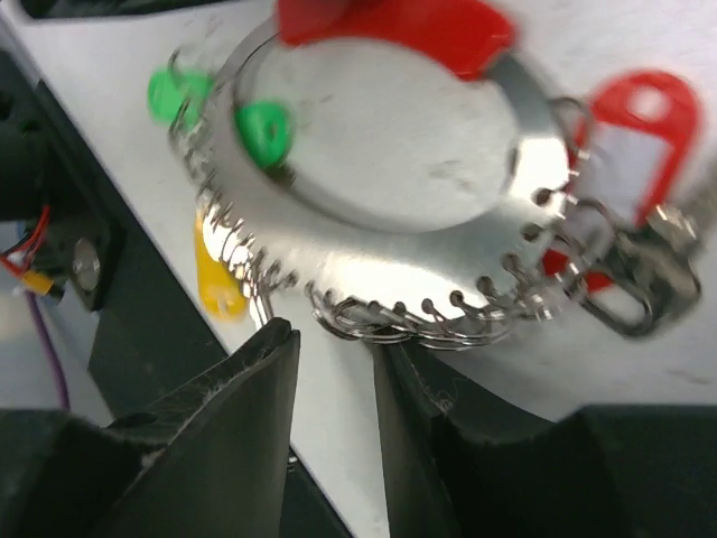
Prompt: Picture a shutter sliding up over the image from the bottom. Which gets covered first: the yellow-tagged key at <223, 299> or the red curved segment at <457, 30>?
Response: the yellow-tagged key

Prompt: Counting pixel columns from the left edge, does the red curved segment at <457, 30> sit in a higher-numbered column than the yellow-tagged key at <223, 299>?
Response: yes

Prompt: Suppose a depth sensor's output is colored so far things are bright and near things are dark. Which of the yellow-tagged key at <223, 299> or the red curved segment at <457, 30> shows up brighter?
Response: the yellow-tagged key

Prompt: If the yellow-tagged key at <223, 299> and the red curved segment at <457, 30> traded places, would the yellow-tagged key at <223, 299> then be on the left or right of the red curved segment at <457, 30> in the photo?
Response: right

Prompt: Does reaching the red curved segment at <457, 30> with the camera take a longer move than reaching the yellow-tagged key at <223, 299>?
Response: no

